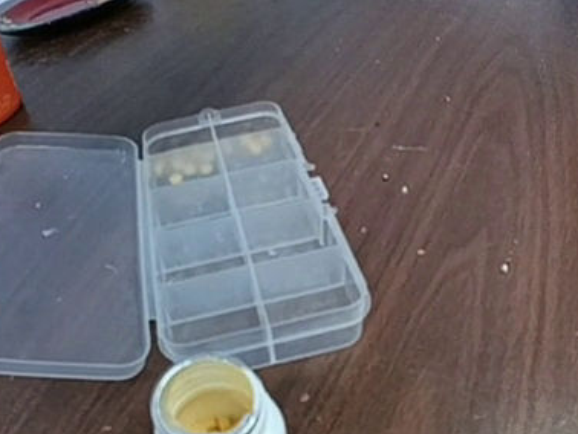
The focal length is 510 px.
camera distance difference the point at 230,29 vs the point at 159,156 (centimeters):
15.5
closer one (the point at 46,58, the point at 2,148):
point at 2,148
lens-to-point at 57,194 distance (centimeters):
23.1
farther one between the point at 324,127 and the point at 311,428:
point at 324,127
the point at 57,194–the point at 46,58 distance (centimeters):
20.7
